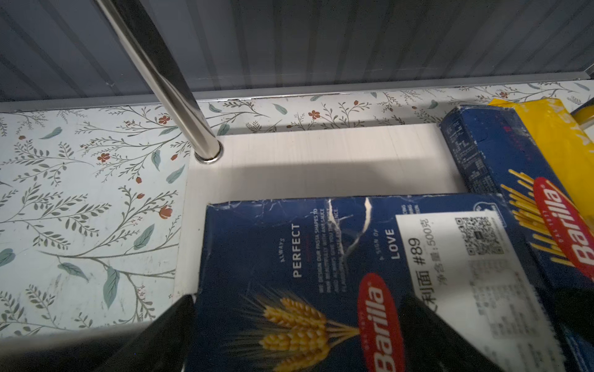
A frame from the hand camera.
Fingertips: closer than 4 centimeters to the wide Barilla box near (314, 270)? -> Yes
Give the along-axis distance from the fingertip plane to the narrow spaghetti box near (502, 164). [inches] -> 4.9 inches
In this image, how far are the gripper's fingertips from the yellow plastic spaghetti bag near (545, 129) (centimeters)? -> 33.8 centimeters
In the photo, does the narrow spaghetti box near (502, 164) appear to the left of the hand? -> No
